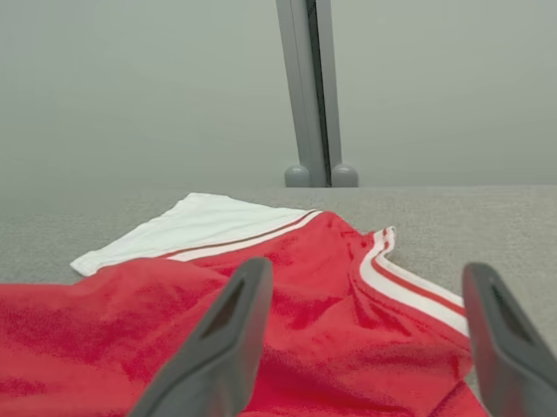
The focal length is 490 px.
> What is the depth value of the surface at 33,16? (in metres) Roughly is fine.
About 0.71 metres
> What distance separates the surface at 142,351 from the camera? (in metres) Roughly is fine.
About 0.25 metres
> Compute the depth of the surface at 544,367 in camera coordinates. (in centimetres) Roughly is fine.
About 7 centimetres
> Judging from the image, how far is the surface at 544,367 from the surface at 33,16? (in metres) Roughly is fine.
About 0.78 metres
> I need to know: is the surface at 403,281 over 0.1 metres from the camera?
Yes
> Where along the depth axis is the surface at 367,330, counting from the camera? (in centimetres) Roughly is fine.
About 20 centimetres
